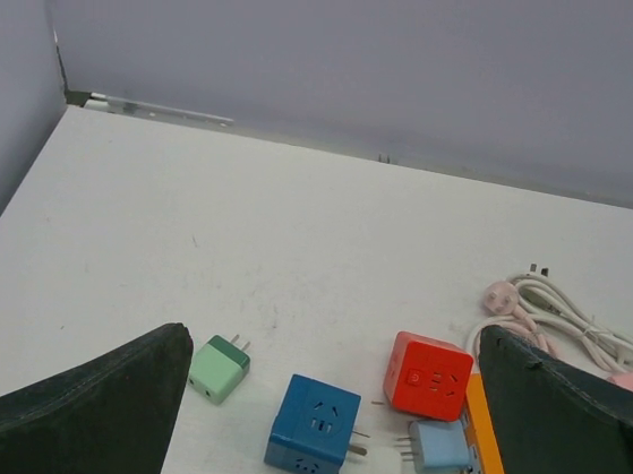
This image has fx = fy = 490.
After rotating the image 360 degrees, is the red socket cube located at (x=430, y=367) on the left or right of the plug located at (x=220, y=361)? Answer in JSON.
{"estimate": "right"}

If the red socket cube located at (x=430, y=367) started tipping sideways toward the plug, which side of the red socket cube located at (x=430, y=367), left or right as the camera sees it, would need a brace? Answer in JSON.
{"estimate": "left"}

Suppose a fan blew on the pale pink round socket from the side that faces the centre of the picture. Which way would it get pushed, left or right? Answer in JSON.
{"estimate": "right"}

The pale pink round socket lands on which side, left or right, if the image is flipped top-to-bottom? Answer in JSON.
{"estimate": "right"}

